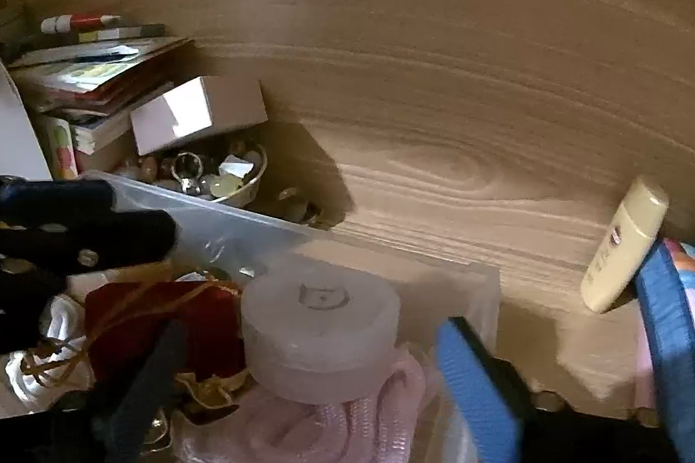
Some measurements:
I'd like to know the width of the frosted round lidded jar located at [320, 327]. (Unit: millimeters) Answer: 60 mm
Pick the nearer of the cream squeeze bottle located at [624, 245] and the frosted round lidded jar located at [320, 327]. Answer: I'd say the frosted round lidded jar.
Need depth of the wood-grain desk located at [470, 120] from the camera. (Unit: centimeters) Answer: I'd say 23 cm.
